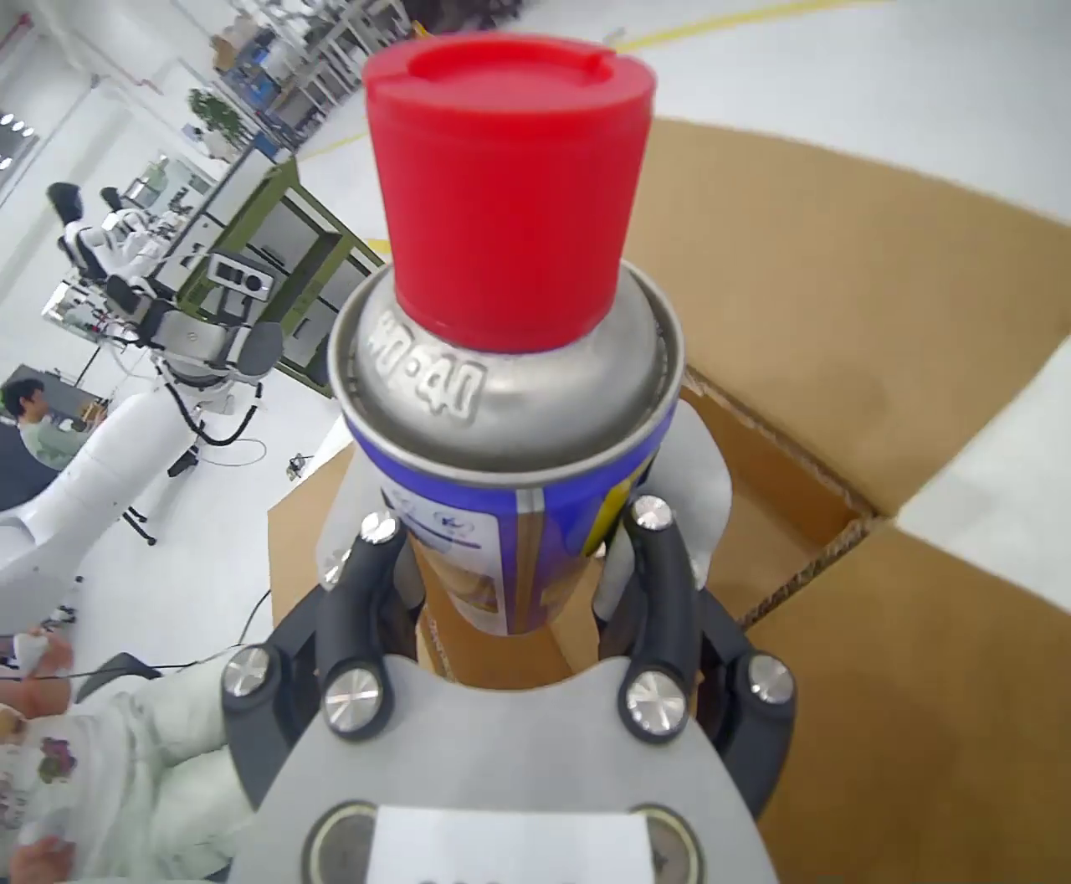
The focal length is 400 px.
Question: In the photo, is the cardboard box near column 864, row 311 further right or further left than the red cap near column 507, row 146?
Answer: right

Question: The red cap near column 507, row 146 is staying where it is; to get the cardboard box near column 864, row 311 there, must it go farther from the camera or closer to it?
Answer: closer

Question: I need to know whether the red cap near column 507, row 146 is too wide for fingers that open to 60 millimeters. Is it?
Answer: nope

